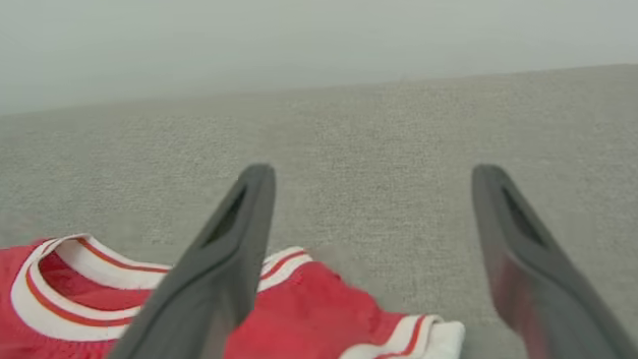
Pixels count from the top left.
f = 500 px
Estimate the camera's range to point (307, 194). I need it in meters. Tell me briefly. Answer: About 0.324 m.
Estimate the camera's range to point (313, 111). I need it in meters. Tell me briefly. Answer: About 0.415 m.
Estimate the camera's range to point (600, 351). I need it in meters. Tell me briefly. Answer: About 0.065 m.
Estimate the camera's range to point (583, 87). I need it in meters. Tell me briefly. Answer: About 0.388 m.
